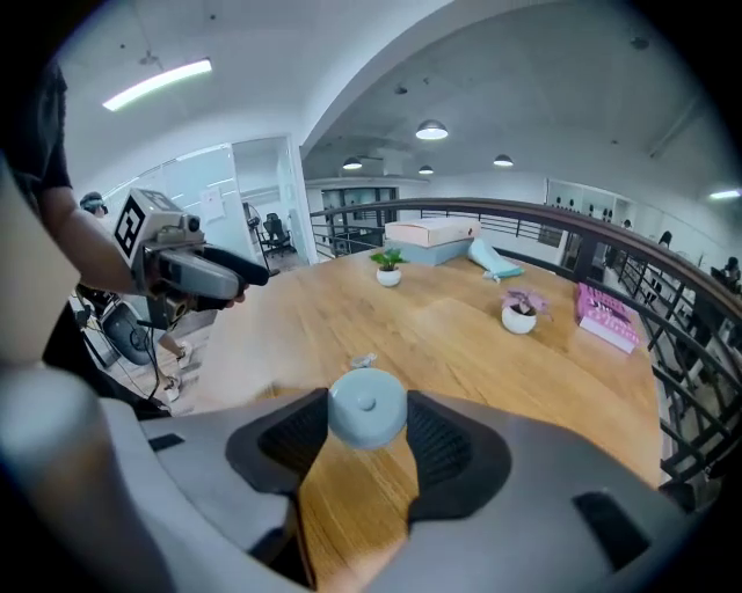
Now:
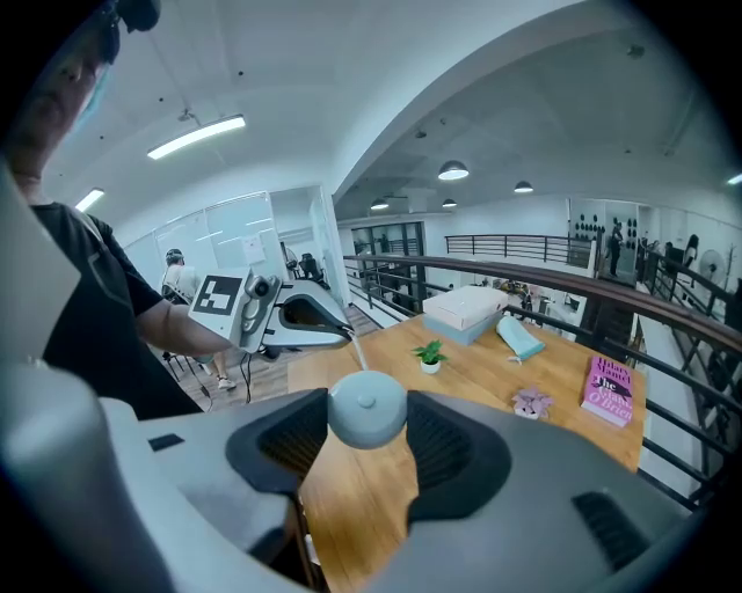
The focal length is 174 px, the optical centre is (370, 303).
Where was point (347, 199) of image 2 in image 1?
[318, 158]
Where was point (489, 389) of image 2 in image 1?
[464, 300]
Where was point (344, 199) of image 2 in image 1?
[315, 157]
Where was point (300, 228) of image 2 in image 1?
[266, 187]
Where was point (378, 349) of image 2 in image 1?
[330, 272]
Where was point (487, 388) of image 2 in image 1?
[461, 299]
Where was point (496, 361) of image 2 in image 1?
[470, 279]
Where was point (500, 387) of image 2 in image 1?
[477, 299]
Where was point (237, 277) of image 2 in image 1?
moved
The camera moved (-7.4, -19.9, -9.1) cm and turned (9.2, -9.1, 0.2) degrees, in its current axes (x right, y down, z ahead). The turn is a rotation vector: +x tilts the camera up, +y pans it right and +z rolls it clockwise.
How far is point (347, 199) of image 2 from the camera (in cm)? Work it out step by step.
Same point in image 1: (318, 158)
Lens distortion: too large to triangulate
Depth by eye ≈ 472.8 cm
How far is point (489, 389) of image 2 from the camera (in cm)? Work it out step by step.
Same point in image 1: (464, 300)
Lens distortion: too large to triangulate
Depth by eye ≈ 41.4 cm
